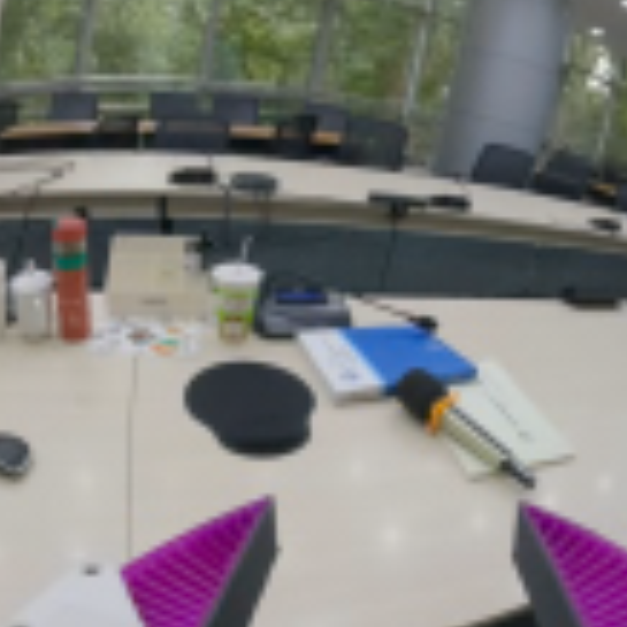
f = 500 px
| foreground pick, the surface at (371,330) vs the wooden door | Can't see any wooden door |
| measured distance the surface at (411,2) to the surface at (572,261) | 4.24 m |
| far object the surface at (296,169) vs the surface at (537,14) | The surface at (537,14) |
